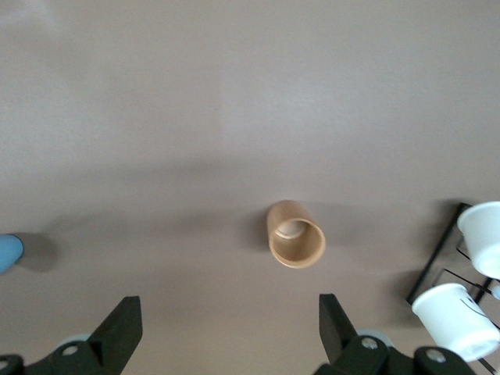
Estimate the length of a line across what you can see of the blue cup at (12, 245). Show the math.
Real size ≈ 6.3 cm
Edge pixels: (12, 233), (12, 266)
Size in the image = 266 − 233 = 33 px
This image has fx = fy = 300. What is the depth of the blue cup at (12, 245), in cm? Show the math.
Depth = focal length × real size / size in the image = 300 × 6.3 / 33 = 57.3 cm
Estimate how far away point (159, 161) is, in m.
0.558
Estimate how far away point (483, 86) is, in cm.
52.9
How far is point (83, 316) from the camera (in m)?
0.620
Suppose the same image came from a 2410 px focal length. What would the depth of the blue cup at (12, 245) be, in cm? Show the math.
Depth = focal length × real size / size in the image = 2410 × 6.3 / 33 = 460.1 cm
